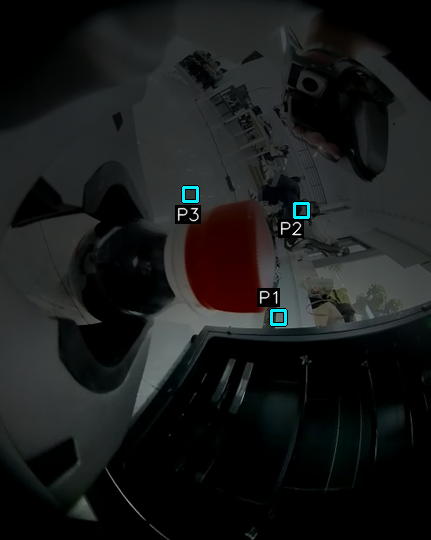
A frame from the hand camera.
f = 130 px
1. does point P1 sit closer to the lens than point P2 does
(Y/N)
Y
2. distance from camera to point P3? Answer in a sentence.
The depth of point P3 is 422 mm.
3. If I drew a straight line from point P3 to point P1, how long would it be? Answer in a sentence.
Taking depth into account, point P3 and point P1 are 1011 mm apart.
